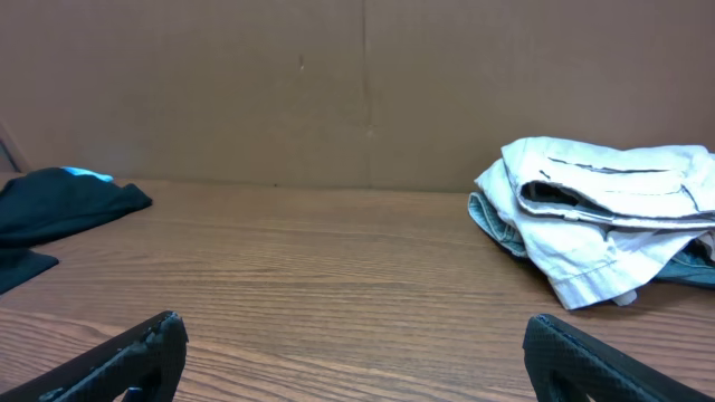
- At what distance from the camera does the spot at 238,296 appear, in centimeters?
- around 40.0 centimeters
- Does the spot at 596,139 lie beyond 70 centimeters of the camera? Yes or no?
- no
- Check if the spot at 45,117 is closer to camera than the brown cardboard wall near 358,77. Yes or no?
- no
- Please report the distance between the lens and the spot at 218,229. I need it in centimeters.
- around 54.4 centimeters
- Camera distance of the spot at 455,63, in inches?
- around 20.4 inches
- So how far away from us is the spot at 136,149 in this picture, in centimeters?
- around 72.5 centimeters
